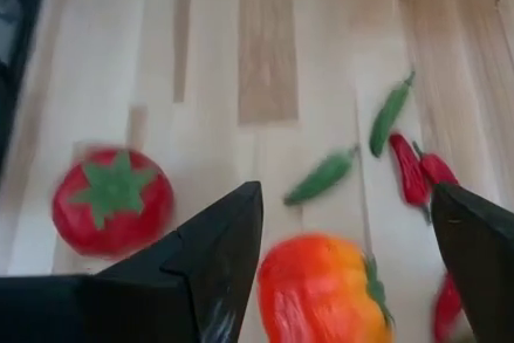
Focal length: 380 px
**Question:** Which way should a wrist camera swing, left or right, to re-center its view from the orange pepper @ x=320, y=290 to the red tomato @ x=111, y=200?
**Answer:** Left.

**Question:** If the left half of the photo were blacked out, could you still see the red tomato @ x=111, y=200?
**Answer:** No.

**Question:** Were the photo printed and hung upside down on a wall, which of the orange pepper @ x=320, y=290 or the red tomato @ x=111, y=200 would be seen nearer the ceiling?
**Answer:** The orange pepper.

